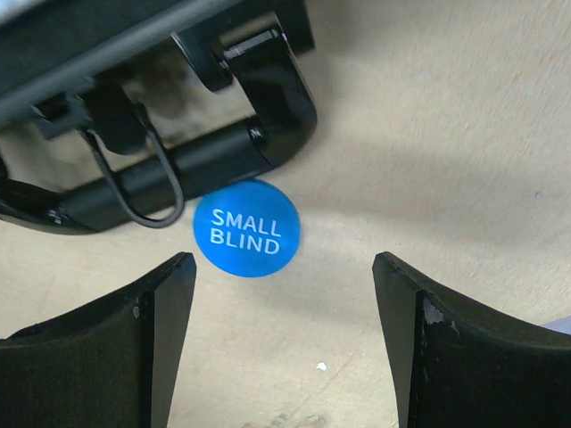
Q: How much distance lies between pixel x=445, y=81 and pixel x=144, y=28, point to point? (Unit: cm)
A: 10.9
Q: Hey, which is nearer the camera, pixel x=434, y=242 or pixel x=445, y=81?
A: pixel x=445, y=81
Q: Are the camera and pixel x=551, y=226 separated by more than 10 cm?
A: Yes
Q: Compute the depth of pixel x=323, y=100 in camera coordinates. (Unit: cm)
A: 15.6
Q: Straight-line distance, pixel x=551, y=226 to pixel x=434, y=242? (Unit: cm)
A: 5.0
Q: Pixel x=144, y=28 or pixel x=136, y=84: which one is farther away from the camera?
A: pixel x=136, y=84
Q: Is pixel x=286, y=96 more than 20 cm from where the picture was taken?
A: No
